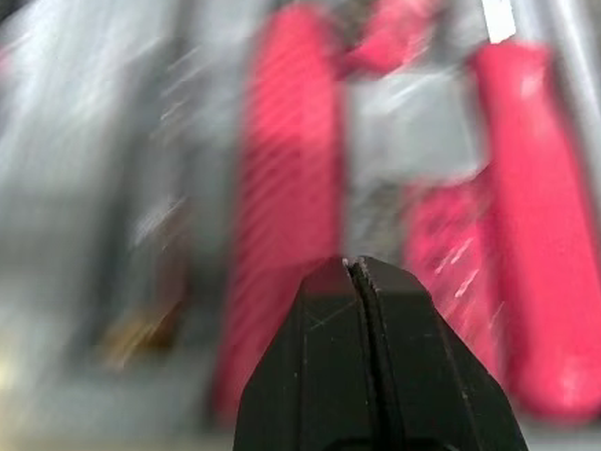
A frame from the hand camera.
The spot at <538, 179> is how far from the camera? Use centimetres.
12.4 cm.
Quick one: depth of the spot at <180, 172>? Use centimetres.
12.2 cm.
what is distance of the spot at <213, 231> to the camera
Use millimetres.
118 mm.
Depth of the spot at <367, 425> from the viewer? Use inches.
2.3 in.
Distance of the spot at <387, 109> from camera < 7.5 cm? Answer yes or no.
No.
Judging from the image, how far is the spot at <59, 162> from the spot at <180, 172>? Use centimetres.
2.6 cm.
